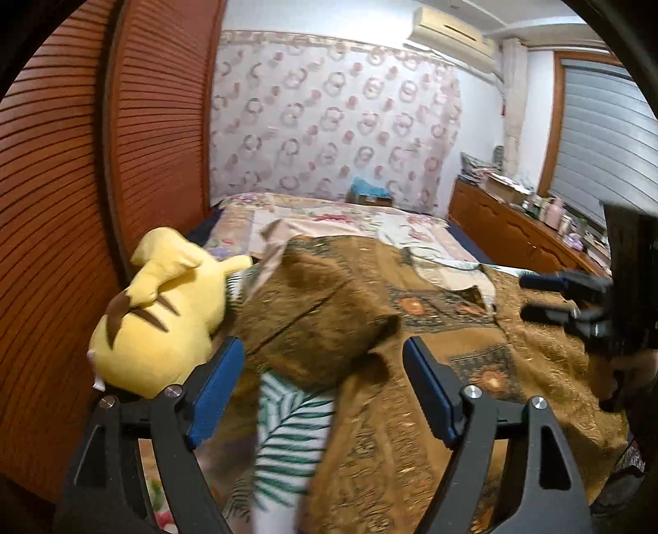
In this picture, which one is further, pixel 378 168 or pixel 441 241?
pixel 378 168

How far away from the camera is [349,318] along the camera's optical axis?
20.9cm

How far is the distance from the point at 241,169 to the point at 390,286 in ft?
6.365

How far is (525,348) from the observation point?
0.263 m

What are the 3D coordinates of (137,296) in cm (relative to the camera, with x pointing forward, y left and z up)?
(34.2, 30.4, -3.2)

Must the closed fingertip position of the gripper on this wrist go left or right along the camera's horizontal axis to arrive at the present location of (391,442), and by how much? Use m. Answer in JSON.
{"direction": "right", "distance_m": 0.056}

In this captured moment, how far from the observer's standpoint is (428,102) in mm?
1647

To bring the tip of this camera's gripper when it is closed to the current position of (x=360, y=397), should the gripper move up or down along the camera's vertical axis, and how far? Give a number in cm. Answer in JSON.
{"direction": "down", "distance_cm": 6.5}

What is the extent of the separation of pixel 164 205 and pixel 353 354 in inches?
31.88

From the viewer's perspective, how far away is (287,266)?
297mm

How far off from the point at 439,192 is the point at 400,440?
7.896ft

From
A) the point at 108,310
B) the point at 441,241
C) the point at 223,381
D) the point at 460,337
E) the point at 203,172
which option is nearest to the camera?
the point at 223,381

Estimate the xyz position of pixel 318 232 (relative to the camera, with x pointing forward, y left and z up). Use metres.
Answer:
(0.377, 0.006, 0.067)

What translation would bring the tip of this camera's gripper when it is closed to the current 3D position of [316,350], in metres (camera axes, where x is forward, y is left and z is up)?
(0.079, 0.005, -0.027)

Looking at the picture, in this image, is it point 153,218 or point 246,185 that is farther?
point 246,185

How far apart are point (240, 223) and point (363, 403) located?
936mm

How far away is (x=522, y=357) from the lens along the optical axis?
254 millimetres

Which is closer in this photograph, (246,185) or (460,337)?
(460,337)

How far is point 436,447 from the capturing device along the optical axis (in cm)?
16.6

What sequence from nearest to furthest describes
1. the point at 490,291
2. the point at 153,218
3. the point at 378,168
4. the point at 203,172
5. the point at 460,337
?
the point at 460,337 → the point at 490,291 → the point at 153,218 → the point at 203,172 → the point at 378,168

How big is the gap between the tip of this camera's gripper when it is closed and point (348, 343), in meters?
0.075

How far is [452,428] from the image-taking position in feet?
0.199

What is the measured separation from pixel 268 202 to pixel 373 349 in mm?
1196

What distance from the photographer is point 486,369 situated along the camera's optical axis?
0.778ft

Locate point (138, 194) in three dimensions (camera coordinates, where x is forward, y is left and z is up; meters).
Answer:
(0.545, 0.508, 0.230)

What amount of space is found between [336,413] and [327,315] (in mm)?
85

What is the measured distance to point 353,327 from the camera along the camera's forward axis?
0.203m
